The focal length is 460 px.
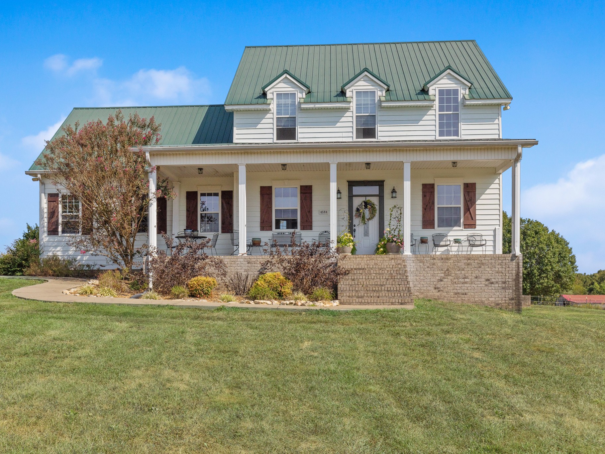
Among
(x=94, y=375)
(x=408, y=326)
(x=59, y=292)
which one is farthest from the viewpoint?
(x=59, y=292)

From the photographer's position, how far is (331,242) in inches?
542

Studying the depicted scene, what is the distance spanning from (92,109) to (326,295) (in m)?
14.5

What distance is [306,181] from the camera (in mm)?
16726

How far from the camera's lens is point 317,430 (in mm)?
4634

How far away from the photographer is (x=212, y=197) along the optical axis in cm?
1736

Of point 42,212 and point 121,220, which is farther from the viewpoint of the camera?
point 42,212

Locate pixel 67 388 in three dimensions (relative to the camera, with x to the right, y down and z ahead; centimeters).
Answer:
(-286, 196, 547)

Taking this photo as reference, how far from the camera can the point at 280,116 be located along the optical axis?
16.6m

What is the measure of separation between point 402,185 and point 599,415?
38.7 ft

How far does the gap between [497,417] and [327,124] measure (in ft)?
42.5

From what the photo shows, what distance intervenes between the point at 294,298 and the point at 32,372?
6770 millimetres

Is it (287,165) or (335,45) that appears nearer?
(287,165)

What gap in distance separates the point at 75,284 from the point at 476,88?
603 inches

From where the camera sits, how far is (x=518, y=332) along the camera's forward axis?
30.0 ft

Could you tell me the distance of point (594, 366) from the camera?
7.22 meters

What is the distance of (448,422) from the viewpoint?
492 centimetres

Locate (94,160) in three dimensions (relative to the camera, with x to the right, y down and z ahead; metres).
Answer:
(-6.85, -2.20, 14.86)

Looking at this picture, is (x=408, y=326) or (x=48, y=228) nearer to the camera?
(x=408, y=326)

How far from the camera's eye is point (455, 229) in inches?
646

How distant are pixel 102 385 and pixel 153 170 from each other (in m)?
9.88

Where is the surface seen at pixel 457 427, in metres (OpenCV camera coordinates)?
(1.63, 2.11, 4.83)

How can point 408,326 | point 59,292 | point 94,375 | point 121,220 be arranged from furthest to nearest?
point 121,220 → point 59,292 → point 408,326 → point 94,375
